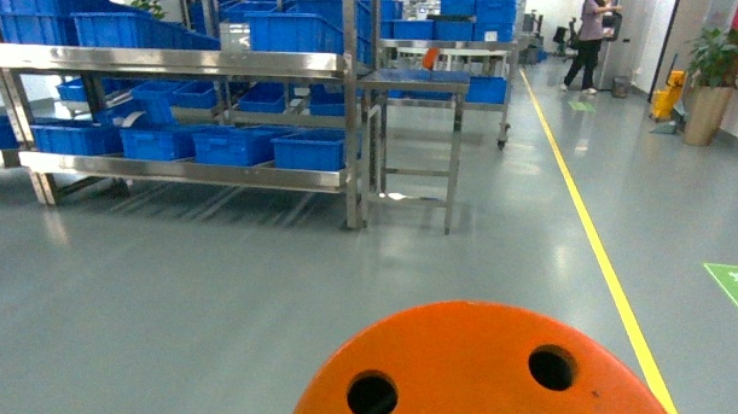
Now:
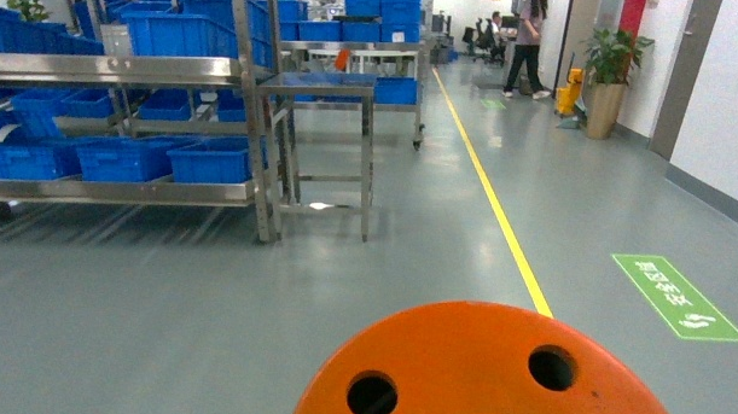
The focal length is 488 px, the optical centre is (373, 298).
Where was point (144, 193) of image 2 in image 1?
[246, 177]
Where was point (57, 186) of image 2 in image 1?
[173, 167]
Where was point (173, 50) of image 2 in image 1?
[286, 46]
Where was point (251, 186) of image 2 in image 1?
[344, 175]
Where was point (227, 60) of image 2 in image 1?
[333, 56]
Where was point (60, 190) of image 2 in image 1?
[176, 170]
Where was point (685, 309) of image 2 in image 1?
out of view
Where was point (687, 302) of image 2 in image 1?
out of view
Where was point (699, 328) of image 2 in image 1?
out of view
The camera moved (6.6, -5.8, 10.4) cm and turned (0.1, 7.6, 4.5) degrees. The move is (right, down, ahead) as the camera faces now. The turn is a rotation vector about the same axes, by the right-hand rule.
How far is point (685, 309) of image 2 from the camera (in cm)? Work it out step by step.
Match in image 1: out of view, so can't triangulate
Estimated depth ≈ 207.3 cm
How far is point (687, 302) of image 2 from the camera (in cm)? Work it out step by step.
Match in image 1: out of view, so can't triangulate
Estimated depth ≈ 212.3 cm
